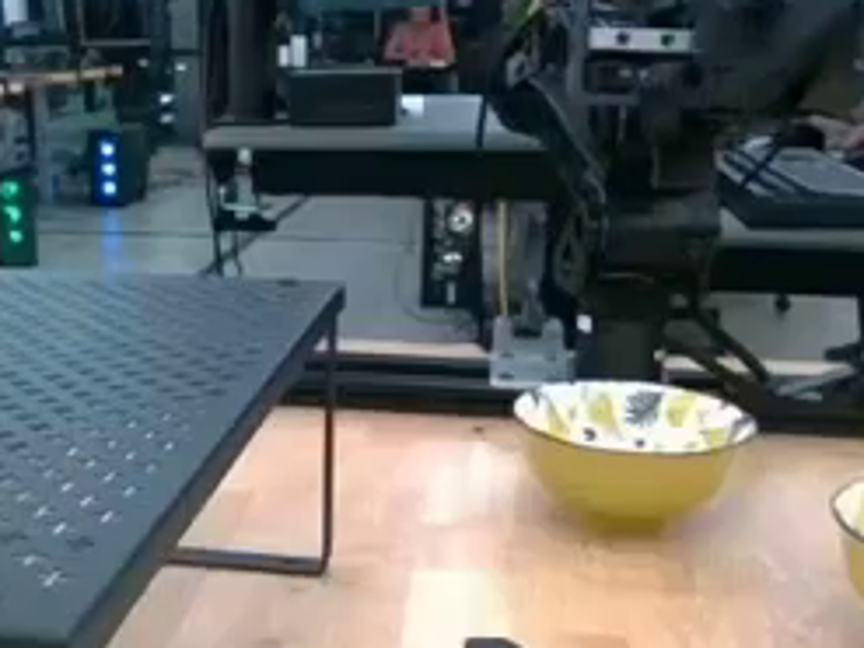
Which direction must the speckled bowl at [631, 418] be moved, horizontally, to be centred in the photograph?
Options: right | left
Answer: left
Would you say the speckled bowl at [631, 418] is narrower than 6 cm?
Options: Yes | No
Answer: No
